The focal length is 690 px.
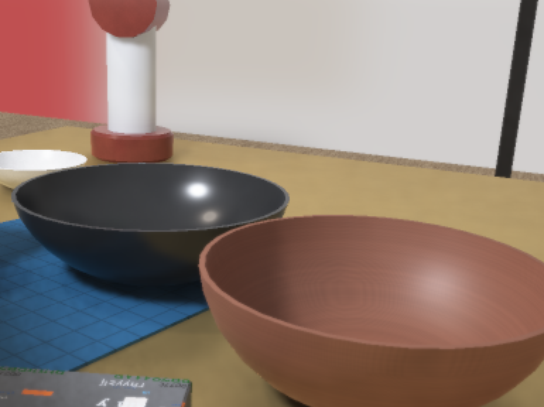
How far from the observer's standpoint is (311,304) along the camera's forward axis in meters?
0.417

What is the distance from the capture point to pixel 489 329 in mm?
379

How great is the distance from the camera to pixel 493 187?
0.834 metres

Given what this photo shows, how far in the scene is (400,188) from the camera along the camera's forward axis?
801 mm

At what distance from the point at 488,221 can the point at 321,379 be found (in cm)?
45.3

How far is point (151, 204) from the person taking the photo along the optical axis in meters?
0.578

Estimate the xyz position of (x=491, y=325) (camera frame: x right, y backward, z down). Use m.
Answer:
(0.122, -0.381, 0.068)

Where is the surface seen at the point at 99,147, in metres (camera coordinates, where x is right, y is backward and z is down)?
(-0.214, -0.857, -0.069)

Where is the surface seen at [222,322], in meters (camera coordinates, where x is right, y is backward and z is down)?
(-0.022, -0.310, 0.054)

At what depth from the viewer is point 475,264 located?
16.02 inches

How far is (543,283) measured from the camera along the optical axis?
14.10 inches

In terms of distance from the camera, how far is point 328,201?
72.8 centimetres

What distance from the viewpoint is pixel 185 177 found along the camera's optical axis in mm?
587
